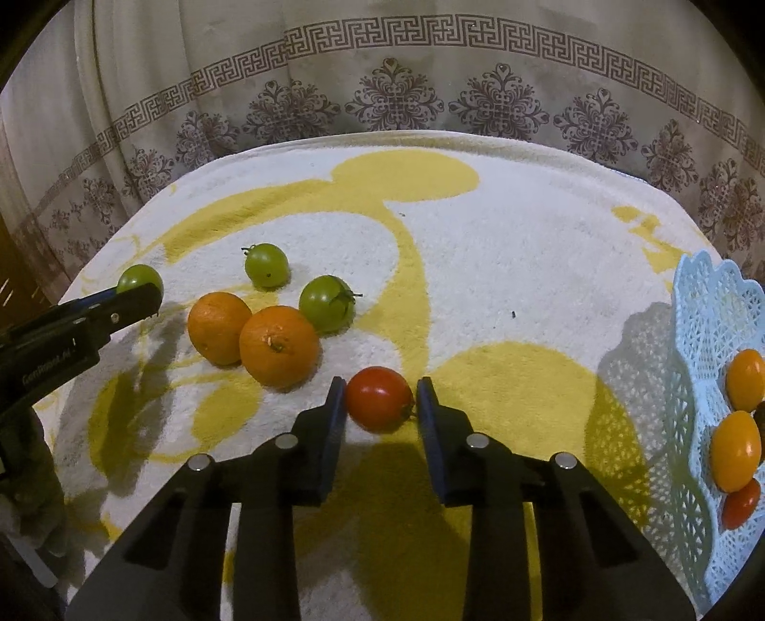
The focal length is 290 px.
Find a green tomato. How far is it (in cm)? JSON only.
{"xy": [267, 266], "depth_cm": 17.2}
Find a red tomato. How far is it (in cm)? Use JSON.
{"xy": [378, 397], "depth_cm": 11.3}
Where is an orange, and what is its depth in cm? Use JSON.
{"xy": [280, 346], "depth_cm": 12.1}
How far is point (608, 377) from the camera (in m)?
0.114
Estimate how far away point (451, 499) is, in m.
0.064
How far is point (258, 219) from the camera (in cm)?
23.6
